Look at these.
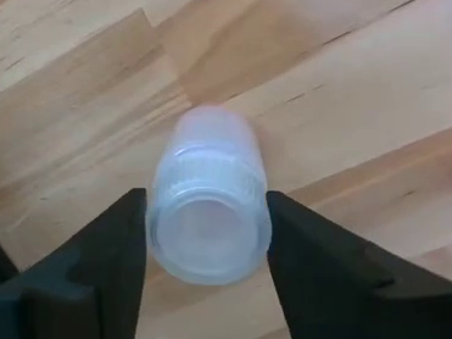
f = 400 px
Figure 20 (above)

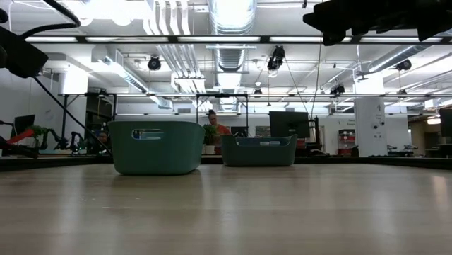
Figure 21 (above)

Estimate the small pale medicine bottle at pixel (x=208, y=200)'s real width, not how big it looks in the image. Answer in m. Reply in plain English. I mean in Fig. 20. The small pale medicine bottle at pixel (x=208, y=200) is approximately 0.030 metres in width.
